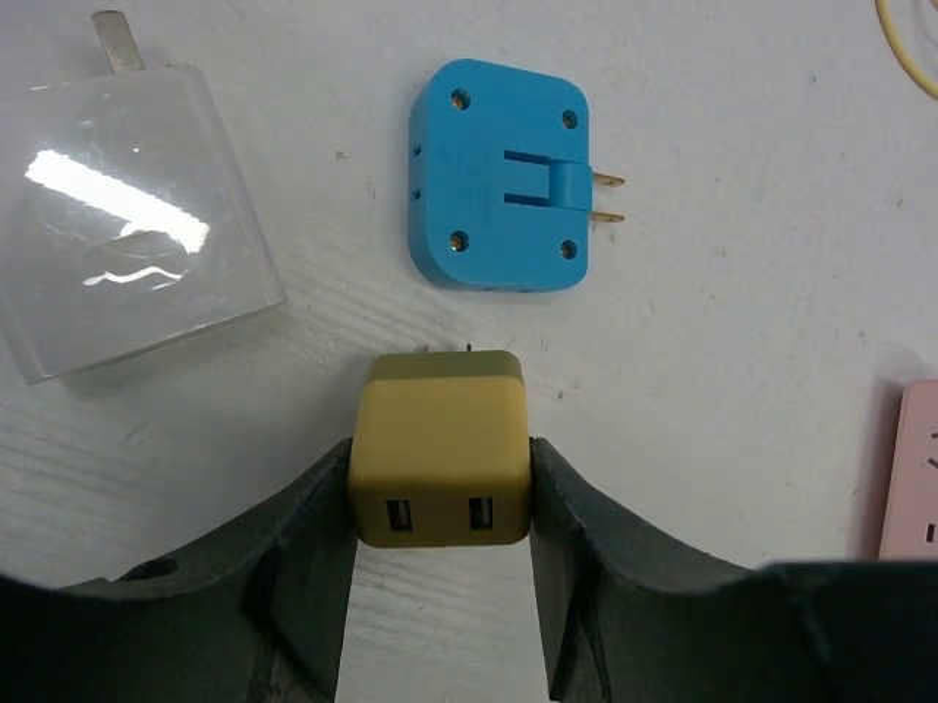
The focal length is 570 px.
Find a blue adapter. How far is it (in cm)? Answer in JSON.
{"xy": [501, 176], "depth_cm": 16.4}
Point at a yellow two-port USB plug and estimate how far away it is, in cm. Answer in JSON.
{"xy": [441, 441], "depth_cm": 12.7}
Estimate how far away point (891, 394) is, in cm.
26.2
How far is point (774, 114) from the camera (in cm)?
22.8
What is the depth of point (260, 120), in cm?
15.2
